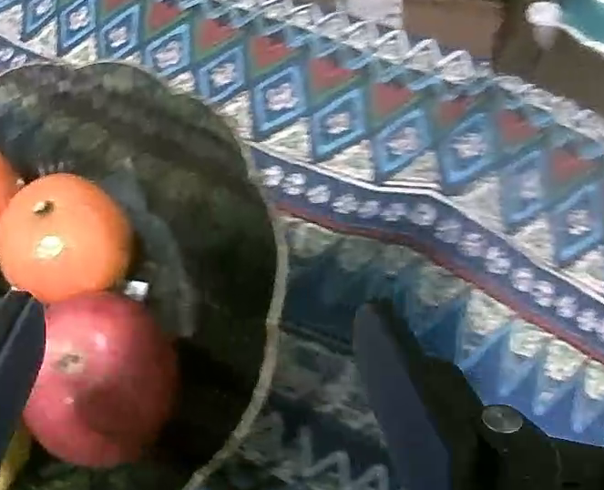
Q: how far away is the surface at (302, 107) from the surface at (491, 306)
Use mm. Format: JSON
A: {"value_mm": 140}
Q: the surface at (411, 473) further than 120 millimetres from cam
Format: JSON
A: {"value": false}
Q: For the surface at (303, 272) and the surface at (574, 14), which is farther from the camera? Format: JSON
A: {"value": "surface at (574, 14)"}
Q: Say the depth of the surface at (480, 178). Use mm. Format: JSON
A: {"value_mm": 247}
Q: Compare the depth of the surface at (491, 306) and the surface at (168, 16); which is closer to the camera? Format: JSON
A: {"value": "surface at (491, 306)"}
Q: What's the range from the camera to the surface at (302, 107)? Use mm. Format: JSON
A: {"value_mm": 291}
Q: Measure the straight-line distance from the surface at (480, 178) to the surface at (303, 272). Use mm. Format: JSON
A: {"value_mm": 91}
